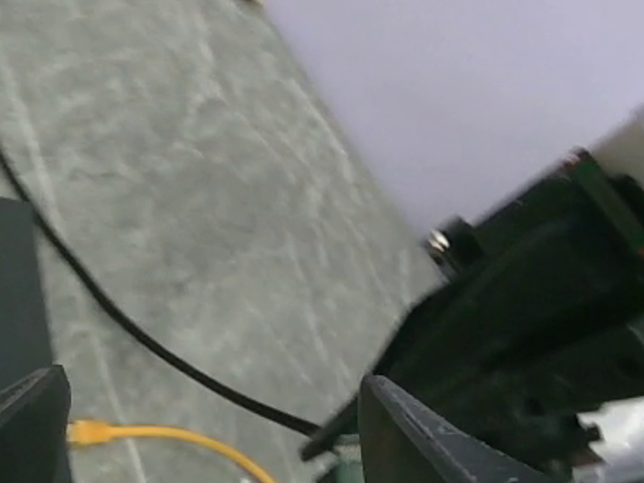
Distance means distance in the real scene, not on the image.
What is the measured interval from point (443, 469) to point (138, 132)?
1.495 feet

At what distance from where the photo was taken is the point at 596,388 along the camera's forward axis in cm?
18.8

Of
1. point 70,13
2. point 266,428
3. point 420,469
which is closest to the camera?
point 420,469

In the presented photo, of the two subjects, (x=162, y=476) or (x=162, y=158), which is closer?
(x=162, y=476)

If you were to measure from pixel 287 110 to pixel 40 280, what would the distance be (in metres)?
0.398

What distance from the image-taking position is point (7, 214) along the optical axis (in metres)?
0.351

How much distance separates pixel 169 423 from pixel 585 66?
1.803 feet

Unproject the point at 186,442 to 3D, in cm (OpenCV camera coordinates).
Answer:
(-8.4, 12.4, 40.7)

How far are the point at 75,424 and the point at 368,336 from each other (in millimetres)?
340

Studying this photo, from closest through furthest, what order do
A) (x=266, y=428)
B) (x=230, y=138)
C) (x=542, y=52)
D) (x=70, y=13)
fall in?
1. (x=266, y=428)
2. (x=70, y=13)
3. (x=230, y=138)
4. (x=542, y=52)

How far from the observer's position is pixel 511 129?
766 mm

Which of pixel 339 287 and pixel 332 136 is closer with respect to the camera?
pixel 339 287

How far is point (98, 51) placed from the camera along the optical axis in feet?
1.680

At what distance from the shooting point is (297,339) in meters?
0.541

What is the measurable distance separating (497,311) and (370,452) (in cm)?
7.9

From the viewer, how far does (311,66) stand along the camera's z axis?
80.8 cm

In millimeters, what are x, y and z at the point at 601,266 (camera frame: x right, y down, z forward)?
(69, 7, 177)

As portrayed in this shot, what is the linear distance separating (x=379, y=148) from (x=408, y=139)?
0.035 metres

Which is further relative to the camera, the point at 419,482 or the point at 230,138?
the point at 230,138

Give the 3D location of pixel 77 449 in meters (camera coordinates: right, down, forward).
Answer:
(-0.132, 0.112, 0.346)

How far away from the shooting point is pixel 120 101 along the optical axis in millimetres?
506

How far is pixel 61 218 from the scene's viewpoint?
410 mm

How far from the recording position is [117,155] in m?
0.477
